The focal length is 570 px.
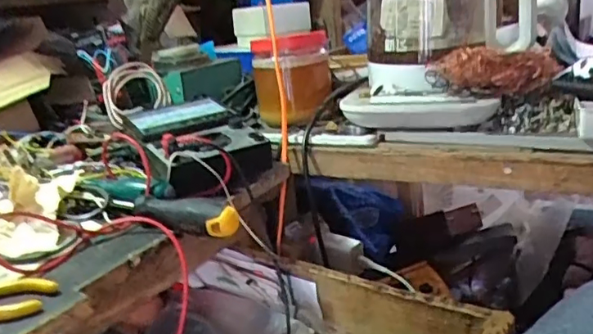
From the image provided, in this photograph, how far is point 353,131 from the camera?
0.60 metres

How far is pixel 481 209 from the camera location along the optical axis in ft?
3.18

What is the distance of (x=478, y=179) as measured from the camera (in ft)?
1.76

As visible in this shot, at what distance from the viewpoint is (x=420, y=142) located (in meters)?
0.57

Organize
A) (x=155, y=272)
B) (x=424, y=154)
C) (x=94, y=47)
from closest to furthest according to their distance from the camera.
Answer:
(x=155, y=272) < (x=424, y=154) < (x=94, y=47)

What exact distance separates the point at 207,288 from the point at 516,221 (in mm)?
617

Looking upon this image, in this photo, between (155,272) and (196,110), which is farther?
(196,110)

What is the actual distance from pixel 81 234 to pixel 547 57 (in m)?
0.48

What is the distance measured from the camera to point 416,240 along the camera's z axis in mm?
1017

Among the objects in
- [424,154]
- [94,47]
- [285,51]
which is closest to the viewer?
[424,154]

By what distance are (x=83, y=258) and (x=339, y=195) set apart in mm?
573

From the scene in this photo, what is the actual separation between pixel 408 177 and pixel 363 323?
0.15 m

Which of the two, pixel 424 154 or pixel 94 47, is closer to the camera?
pixel 424 154

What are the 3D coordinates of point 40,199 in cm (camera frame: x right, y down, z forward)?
(-22.4, 2.8, 49.6)

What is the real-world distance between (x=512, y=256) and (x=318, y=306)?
47.6 cm

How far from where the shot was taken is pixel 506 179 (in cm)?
52.1

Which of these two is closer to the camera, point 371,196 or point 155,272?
point 155,272

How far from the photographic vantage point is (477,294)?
91.6cm

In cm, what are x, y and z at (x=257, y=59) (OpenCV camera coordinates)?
(-4.6, -12.7, 66.9)

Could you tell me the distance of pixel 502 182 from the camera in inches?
20.68

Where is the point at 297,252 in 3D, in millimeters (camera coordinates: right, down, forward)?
(1, 99, 656)

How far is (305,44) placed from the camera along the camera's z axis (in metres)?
0.64

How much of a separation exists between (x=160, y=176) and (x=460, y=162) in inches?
11.33
